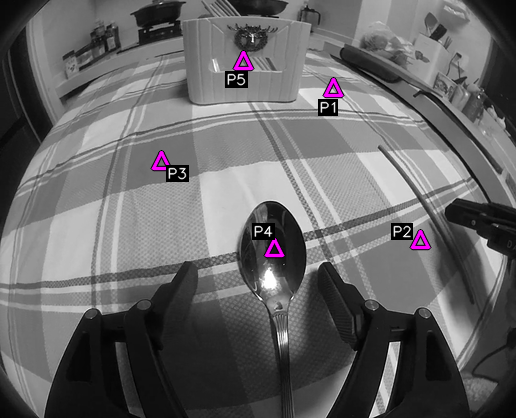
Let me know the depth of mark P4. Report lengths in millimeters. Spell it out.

One hundred twenty-one millimetres

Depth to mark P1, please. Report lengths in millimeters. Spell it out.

Three hundred twelve millimetres

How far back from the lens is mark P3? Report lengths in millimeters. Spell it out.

One hundred seventy-four millimetres

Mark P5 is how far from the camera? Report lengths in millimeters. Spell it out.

One hundred ninety-two millimetres

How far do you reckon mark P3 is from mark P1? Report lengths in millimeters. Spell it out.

Three hundred forty-two millimetres

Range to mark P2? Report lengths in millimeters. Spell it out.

One hundred forty-three millimetres

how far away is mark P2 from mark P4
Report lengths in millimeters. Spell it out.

One hundred forty-eight millimetres

